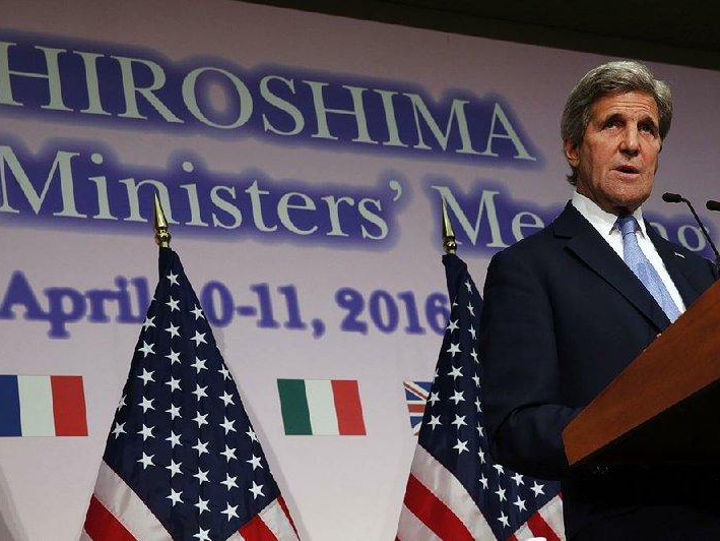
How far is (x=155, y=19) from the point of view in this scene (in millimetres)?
9305

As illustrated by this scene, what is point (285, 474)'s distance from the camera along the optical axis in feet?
26.8

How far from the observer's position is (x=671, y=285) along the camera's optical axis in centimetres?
420

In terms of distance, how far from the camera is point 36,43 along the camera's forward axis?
8856 mm

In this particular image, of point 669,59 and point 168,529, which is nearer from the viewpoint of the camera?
point 168,529

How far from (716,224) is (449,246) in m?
2.03

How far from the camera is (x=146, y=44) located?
30.2 ft

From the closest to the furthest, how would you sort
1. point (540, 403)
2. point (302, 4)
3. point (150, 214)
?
point (540, 403) → point (150, 214) → point (302, 4)

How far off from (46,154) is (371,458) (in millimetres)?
1466

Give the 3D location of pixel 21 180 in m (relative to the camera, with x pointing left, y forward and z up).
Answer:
(1.09, 8.26, 0.29)

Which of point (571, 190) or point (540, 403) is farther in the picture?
point (571, 190)

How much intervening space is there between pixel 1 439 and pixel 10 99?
1.50m

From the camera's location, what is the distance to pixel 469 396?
817cm

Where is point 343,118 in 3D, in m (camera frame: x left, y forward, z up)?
(0.06, 9.59, 0.57)

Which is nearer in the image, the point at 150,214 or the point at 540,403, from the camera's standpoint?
the point at 540,403

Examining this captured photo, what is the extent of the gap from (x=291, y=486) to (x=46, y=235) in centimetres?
112

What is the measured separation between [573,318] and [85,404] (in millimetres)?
4076

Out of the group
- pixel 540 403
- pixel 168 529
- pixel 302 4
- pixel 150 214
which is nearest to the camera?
pixel 540 403

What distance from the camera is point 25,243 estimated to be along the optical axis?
320 inches

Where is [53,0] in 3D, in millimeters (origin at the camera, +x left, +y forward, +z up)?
(1087, 9074, 955)

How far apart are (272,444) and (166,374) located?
75 centimetres

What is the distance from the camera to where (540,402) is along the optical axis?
3.73m

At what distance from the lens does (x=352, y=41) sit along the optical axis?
9978mm
